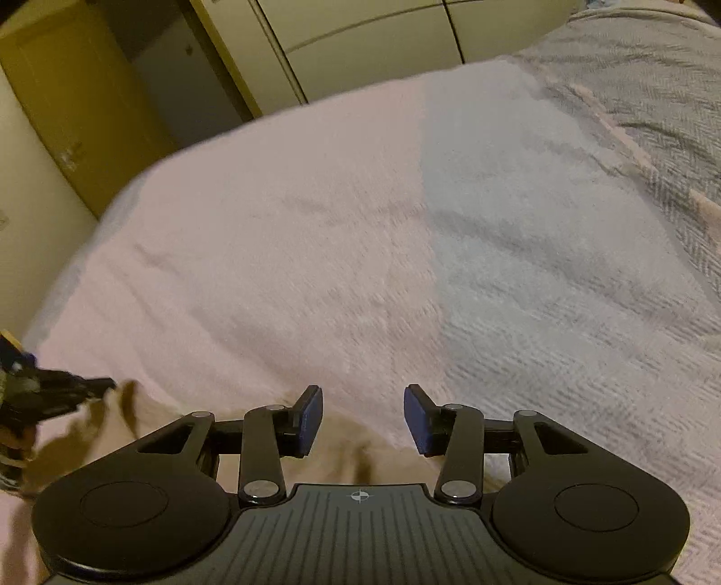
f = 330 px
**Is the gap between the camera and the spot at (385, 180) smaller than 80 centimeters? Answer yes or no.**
Yes.

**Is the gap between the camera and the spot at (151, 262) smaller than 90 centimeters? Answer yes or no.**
Yes.

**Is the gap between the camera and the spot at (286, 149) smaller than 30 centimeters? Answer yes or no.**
No.

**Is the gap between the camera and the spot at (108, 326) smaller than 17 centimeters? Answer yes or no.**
No.

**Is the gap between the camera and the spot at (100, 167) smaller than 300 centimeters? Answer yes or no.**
Yes.

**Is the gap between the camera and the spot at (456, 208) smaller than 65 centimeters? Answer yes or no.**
Yes.

